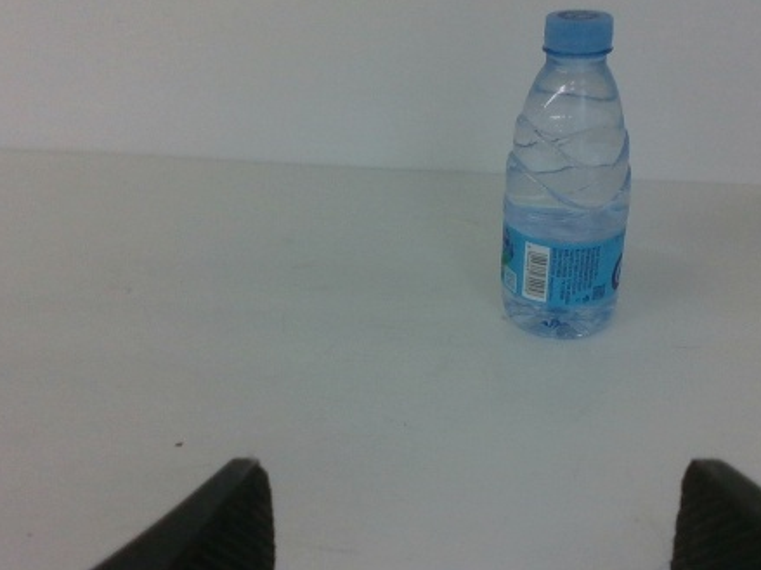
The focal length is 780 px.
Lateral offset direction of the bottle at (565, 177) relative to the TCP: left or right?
Right, as far as I can tell.
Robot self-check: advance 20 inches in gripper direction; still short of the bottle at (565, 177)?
No.
